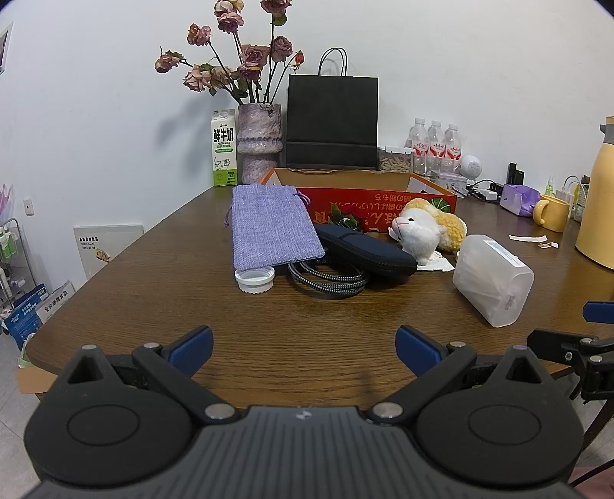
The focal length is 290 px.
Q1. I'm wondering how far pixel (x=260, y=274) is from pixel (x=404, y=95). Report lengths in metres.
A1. about 0.810 m

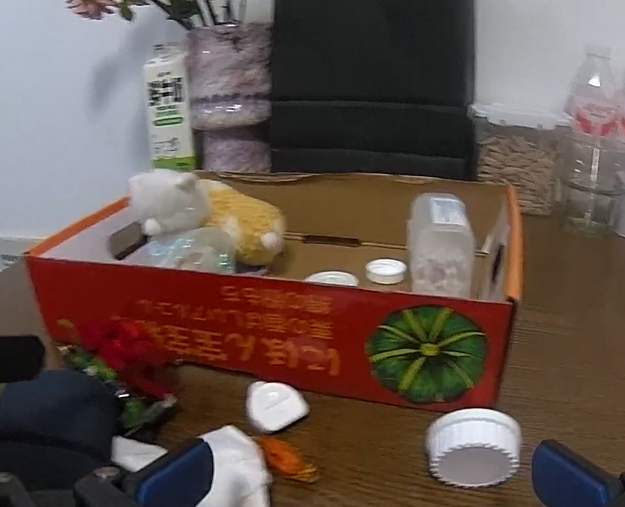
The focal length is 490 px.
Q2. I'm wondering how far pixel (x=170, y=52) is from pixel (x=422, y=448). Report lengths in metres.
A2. about 0.689 m

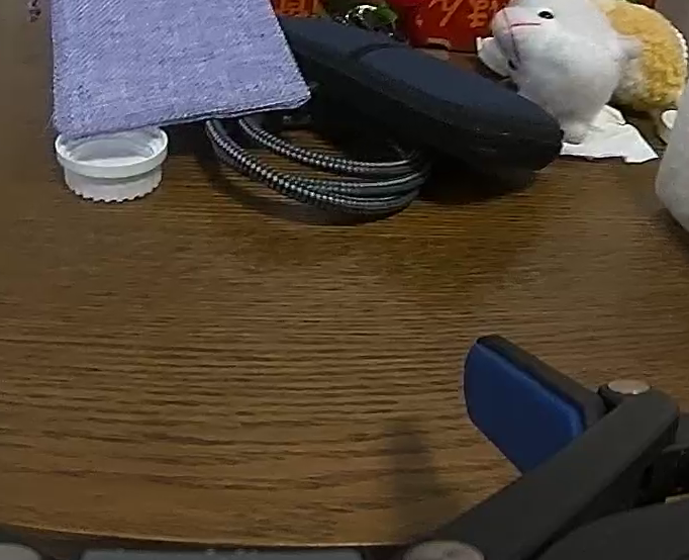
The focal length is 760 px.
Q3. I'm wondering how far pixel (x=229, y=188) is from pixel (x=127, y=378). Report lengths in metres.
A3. about 0.104 m

